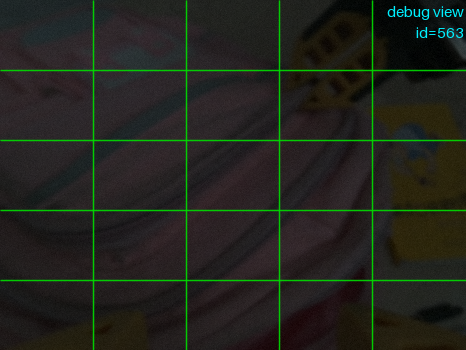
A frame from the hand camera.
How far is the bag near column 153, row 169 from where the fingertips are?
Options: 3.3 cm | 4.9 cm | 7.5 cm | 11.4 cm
11.4 cm

